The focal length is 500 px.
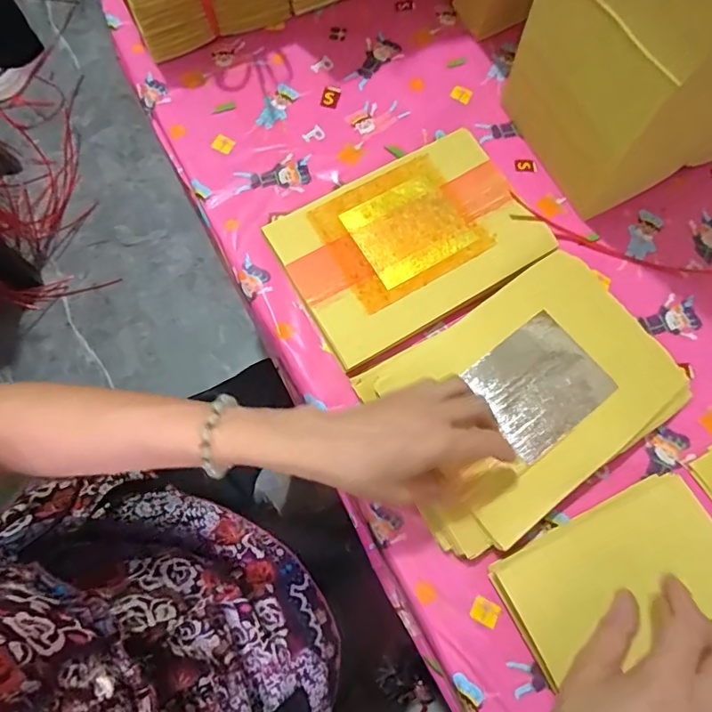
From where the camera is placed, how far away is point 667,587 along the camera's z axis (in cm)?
32.0

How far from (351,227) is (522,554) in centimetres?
31.9

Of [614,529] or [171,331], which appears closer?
[614,529]

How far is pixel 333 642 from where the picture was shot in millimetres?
524

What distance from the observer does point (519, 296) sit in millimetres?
447

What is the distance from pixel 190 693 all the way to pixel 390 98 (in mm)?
586

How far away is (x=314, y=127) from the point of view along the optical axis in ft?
1.719

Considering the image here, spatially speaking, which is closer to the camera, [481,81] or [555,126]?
[555,126]

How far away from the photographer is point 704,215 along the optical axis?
502 millimetres

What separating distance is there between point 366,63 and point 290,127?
0.116 m

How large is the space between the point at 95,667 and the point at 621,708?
0.304 meters

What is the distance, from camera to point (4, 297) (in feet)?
4.009

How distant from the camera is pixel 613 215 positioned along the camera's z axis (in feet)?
1.661

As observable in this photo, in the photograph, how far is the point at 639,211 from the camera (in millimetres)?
505

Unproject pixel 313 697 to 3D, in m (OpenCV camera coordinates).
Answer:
(-0.042, 0.339, 0.500)

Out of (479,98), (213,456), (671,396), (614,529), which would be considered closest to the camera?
(213,456)

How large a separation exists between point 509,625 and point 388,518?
0.123 meters

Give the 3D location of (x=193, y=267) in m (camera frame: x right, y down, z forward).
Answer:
(-0.414, -0.226, 1.285)

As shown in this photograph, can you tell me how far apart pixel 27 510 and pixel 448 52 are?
65.8 cm

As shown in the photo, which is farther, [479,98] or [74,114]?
[74,114]

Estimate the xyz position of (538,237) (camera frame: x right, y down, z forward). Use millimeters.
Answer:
(172, -112, 476)

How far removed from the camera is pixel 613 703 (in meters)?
0.282

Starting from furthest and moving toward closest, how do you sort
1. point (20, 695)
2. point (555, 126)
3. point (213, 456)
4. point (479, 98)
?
point (479, 98) → point (555, 126) → point (213, 456) → point (20, 695)
